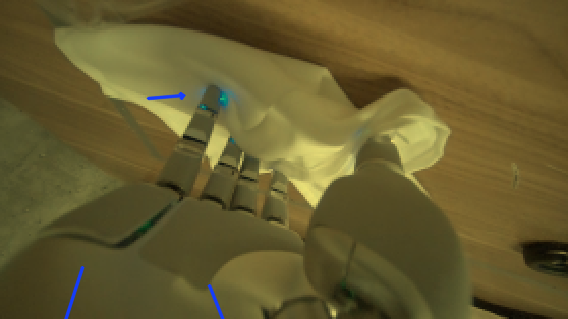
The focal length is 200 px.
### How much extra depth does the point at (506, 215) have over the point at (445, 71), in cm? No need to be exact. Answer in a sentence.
The depth of the point at (506, 215) exceeds that of the point at (445, 71) by 9 cm.

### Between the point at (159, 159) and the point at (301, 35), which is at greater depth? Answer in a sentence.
Depth comparison of the point at (159, 159) and the point at (301, 35): the farther is the point at (159, 159).

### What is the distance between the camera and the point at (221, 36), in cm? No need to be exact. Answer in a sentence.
From the viewpoint of this photo, the point at (221, 36) is 11 cm away.

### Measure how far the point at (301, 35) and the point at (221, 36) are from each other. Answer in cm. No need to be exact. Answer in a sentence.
The point at (221, 36) lies at a distance from the point at (301, 35) of about 4 cm.

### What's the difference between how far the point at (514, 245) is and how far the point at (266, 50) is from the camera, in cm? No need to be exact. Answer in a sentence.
The distance from the camera to the point at (514, 245) exceeds that to the point at (266, 50) by 13 cm.

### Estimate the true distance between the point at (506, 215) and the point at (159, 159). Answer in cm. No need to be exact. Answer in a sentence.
A straight line from the point at (506, 215) to the point at (159, 159) would be 42 cm long.

